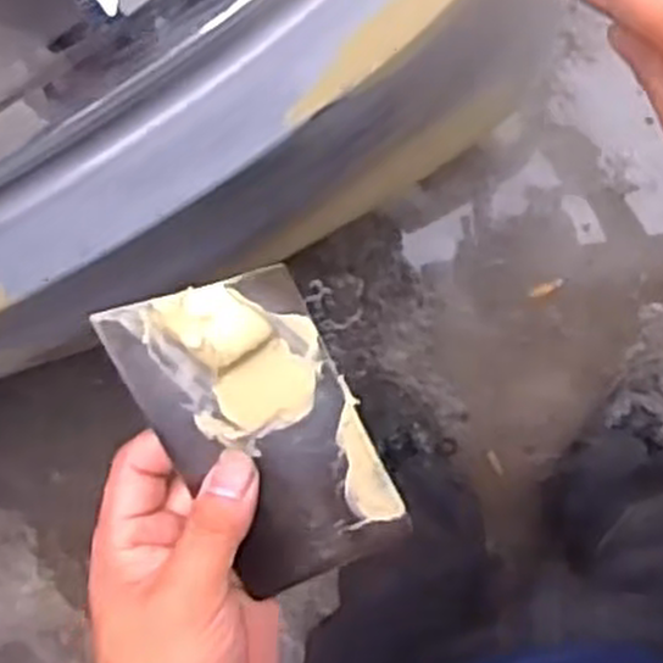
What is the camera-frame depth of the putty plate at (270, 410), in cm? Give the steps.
Opposite edges: (183, 289), (335, 570)
Physical span across the view ~ 12.6 cm
Span in pixels = sqrt((335 - 183)**2 + (570 - 289)**2) = 319 px
Focal length ~ 970 px
Distance = focal length * physical span / span in pixels = 970 * 12.6 / 319 = 38.3 cm
